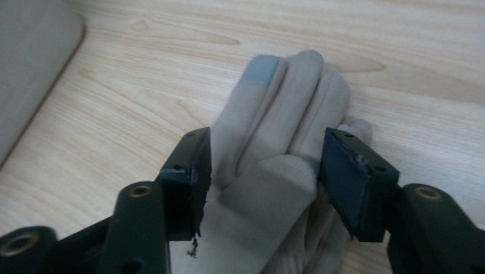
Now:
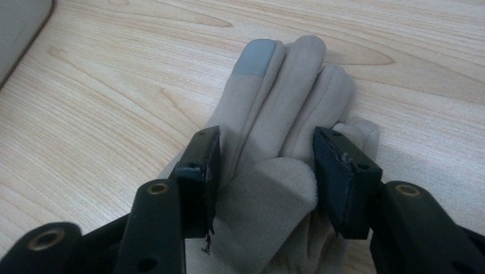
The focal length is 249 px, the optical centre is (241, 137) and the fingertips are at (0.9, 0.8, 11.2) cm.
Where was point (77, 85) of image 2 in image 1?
[105, 101]
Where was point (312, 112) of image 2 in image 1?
[315, 115]
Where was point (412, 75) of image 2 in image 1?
[402, 79]
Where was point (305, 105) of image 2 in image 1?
[308, 110]
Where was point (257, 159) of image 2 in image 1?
[264, 157]
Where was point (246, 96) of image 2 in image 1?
[251, 103]
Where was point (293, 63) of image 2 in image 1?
[294, 74]
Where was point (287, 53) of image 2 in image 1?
[289, 66]
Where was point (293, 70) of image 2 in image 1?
[294, 80]
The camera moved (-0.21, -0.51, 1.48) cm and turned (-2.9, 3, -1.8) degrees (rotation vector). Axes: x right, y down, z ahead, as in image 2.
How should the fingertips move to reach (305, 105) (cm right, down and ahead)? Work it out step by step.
Match in image 1: (308, 110)
Lens distortion: small
With the camera's turn undone = (308, 110) rotated by (2.9, -3, 1.8) degrees = (296, 100)
Disparity in x = 296 − 305 = -9 px, too small to triangulate
Estimated depth ≈ 11.1 cm
Right of the camera = (x − centre x) × depth / focal length = (305 − 241) × 11.1 / 249 = 2.9 cm
Down from the camera = (y − centre y) × depth / focal length = (105 − 137) × 11.1 / 249 = -1.4 cm
From the fingertips = (right, down, depth) − fingertips = (2.9, -1.4, 11.1) − (0.9, 0.8, 11.2) = (2.0, -2.2, -0.1) cm
Between the fingers? no
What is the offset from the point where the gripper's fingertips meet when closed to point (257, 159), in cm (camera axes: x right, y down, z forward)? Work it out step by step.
Match in image 1: (264, 157)
Lens distortion: small
With the camera's turn undone = (264, 157) rotated by (2.9, -3, 1.8) degrees = (250, 145)
Disparity in y = 145 − 159 = -14 px
Pixels from centre = 145 − 137 = 8 px
Depth = (focal length × move down − pixels from centre × move ahead) / disparity = (249 × (-0.51) − 8 × 1.48) / (-14) = (-126.99 − 11.84) / (-14) = -138.83 / (-14) = 9.9 cm
Right of the camera = (x − centre x) × depth / focal length = (257 − 241) × 9.9 / 249 = 0.6 cm
Down from the camera = (y − centre y) × depth / focal length = (159 − 137) × 9.9 / 249 = 0.9 cm
From the fingertips = (right, down, depth) − fingertips = (0.6, 0.9, 9.9) − (0.9, 0.8, 11.2) = (-0.3, 0.1, -1.3) cm
Between the fingers? yes
